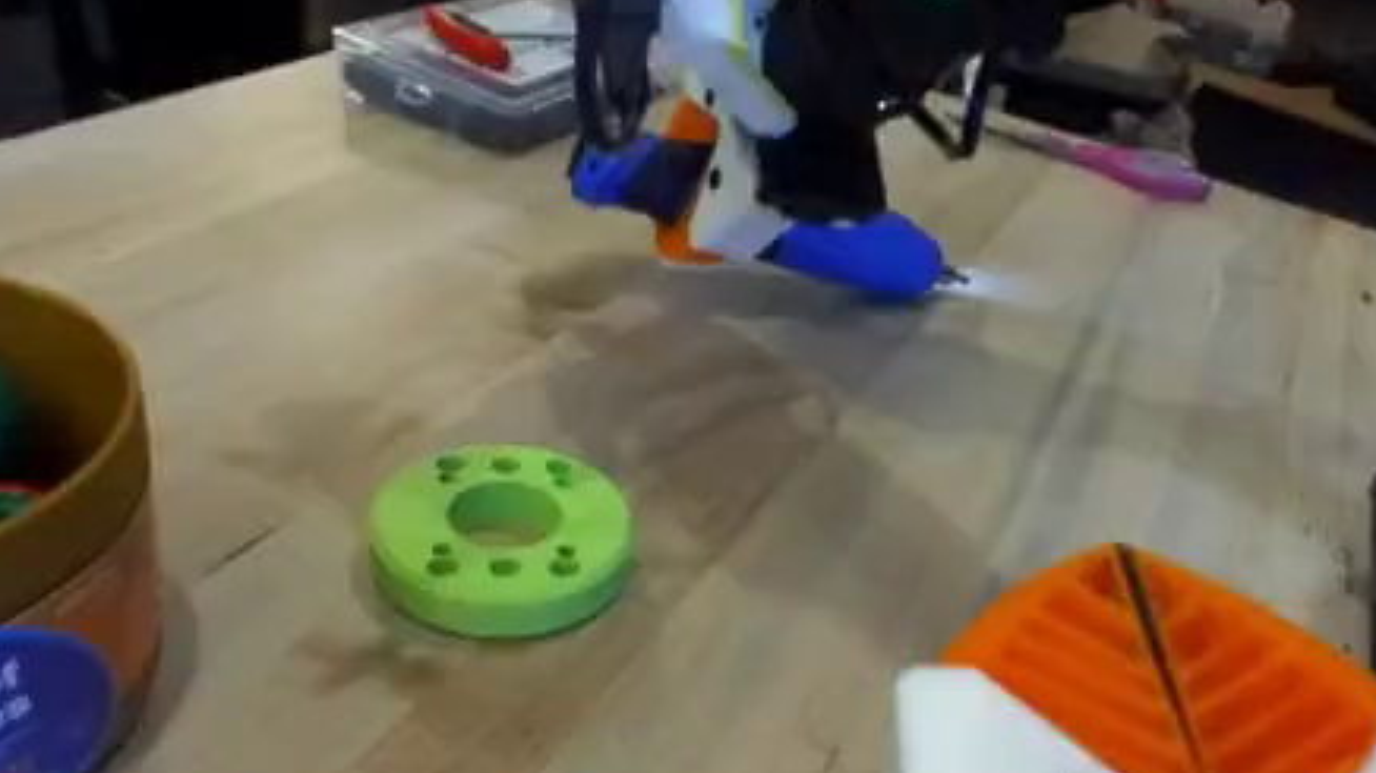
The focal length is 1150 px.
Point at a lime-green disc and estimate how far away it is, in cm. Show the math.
Pixel: (503, 519)
Opposite edges: (373, 541), (629, 541)
Span in the image = 629 - 373 = 256 px
Physical span ~ 8.3 cm
Distance from the camera = focal length * physical span / span in the image = 1150 * 8.3 / 256 = 37.3 cm
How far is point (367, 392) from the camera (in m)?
0.473
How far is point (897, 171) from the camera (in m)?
0.794
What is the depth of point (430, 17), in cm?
72.3
